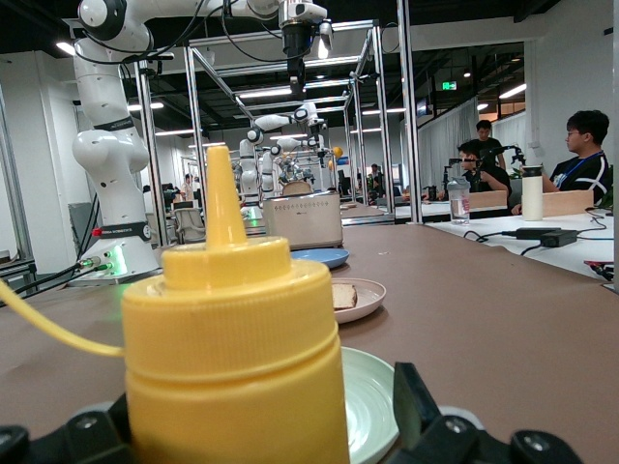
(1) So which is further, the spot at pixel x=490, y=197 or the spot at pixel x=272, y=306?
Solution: the spot at pixel x=490, y=197
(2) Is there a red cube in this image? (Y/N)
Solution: N
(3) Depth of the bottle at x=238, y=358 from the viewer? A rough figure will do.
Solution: 9 cm
